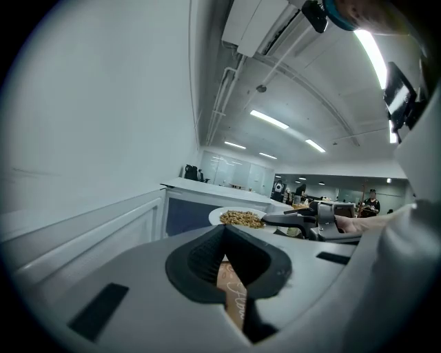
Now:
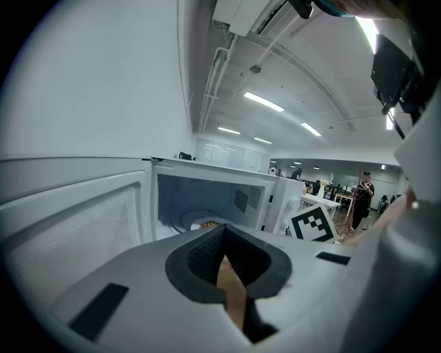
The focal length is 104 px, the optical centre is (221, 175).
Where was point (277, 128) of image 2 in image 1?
[282, 144]
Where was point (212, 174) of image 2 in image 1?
[212, 200]
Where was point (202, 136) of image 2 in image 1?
[209, 149]
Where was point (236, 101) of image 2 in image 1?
[242, 117]
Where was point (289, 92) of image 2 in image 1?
[293, 110]
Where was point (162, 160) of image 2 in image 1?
[173, 187]
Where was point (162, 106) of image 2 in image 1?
[173, 123]
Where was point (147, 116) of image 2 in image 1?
[159, 133]
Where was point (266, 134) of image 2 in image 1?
[271, 150]
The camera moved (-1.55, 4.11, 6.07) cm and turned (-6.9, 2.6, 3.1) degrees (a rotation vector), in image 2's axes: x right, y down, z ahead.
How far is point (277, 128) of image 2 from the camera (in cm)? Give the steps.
In image 1: (282, 144)
Lens distortion: too large to triangulate
Depth ≈ 470.7 cm
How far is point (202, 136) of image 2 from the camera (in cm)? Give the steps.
In image 1: (209, 149)
Lens distortion: small
Without the rotation = (209, 149) rotated by (6.9, -2.6, -3.1) degrees = (202, 136)
Parallax in x = 202 - 202 = 0 px, too small to triangulate
Depth ≈ 522.1 cm
